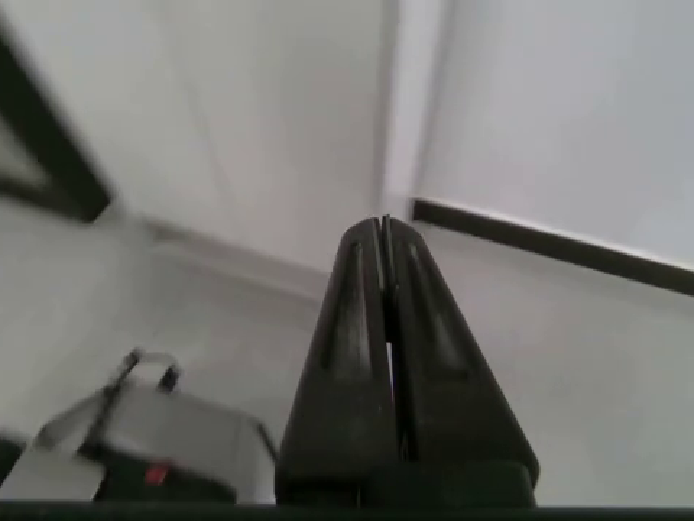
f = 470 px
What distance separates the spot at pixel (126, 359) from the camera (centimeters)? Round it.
104

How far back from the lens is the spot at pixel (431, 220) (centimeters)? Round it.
113

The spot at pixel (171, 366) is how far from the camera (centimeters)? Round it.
104

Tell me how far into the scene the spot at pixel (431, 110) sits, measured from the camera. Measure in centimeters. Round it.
90

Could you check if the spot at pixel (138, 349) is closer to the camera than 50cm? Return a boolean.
False

